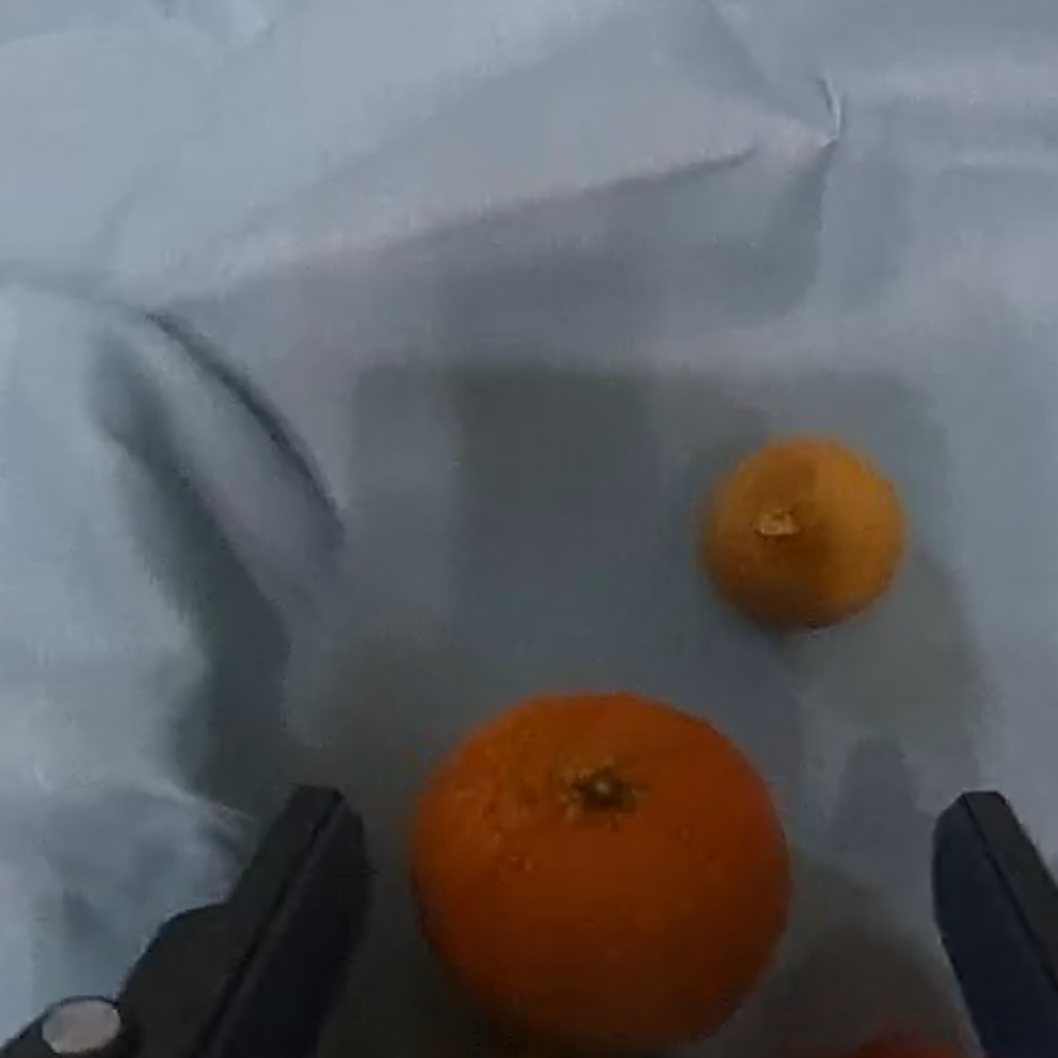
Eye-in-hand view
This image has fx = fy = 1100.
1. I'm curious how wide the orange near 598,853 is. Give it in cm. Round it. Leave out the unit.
4
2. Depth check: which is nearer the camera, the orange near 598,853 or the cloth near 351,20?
orange
